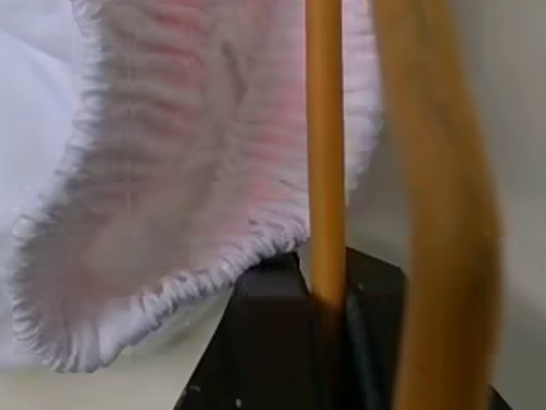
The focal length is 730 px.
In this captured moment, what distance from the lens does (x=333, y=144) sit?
7.8 cm

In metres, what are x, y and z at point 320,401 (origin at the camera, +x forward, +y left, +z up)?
(0.063, -0.004, -0.017)

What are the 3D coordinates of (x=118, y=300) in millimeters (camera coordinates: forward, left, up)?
(86, 19, -12)

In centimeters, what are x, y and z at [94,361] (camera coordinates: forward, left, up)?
(8.7, 2.2, -1.9)

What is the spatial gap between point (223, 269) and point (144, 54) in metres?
0.027

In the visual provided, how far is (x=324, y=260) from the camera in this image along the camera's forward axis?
77 millimetres

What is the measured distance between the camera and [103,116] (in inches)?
3.21

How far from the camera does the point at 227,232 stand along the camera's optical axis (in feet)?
0.280

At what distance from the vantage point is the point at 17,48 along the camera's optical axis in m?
0.114

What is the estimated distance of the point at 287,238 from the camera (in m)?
0.081

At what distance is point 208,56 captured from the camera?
0.287 ft

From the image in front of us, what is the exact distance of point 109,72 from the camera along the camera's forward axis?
0.082 meters

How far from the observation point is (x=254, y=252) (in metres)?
0.081

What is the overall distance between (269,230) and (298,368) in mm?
21

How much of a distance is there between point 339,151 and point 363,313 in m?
0.018
